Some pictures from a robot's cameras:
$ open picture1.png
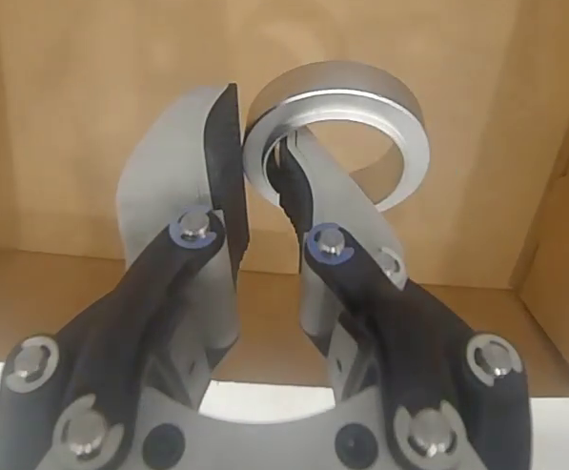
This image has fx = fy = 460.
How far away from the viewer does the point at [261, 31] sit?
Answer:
Around 0.189m
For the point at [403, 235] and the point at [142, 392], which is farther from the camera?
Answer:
The point at [403, 235]
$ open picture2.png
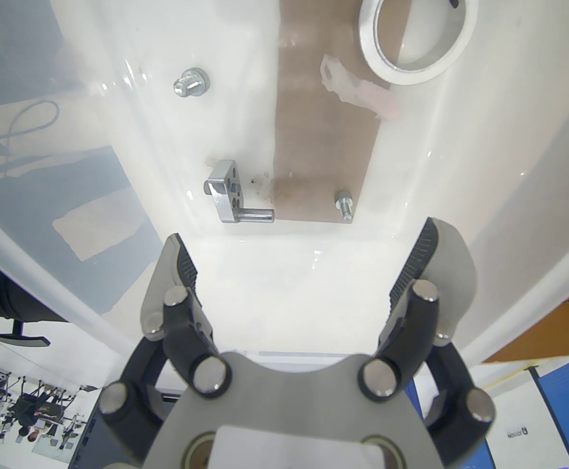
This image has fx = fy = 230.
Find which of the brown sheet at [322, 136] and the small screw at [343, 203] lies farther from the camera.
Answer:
The small screw
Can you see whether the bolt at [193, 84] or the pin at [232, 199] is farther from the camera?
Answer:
The pin
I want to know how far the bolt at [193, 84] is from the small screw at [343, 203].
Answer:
Around 0.113m
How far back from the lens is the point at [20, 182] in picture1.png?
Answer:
Around 0.223m
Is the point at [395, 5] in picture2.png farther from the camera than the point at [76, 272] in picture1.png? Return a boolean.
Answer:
False
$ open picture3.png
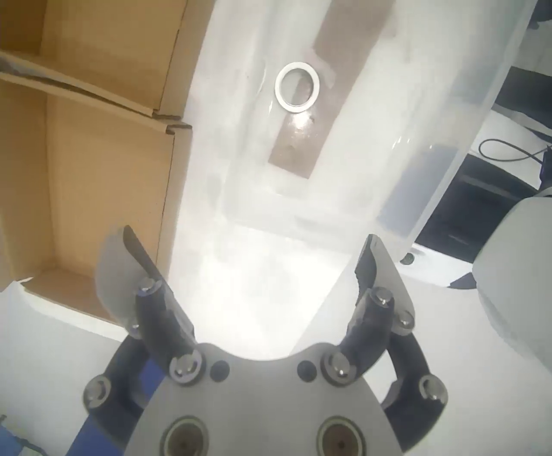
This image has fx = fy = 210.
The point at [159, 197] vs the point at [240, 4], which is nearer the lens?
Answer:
The point at [240, 4]
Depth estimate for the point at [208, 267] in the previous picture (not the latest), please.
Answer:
Around 0.231m
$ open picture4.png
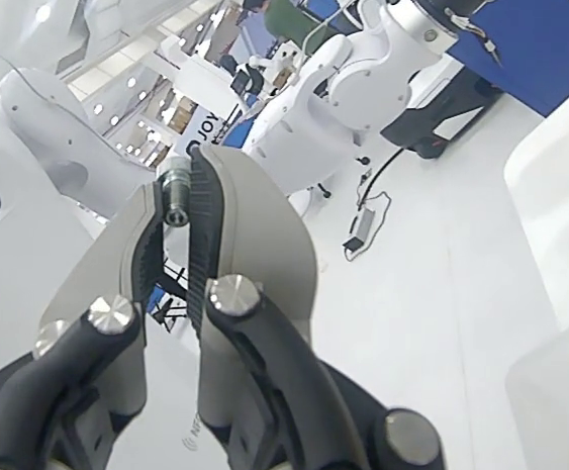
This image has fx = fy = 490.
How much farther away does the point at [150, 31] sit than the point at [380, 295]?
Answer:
Around 3.582m
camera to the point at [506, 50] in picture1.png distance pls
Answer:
Around 0.196m
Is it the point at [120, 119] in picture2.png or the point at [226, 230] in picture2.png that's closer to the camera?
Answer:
The point at [120, 119] in picture2.png
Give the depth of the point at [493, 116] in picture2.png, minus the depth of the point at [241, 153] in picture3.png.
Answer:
-0.152m
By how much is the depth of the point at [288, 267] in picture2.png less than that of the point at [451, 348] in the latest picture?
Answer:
1.661m
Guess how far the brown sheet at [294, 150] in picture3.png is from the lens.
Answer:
Around 0.266m
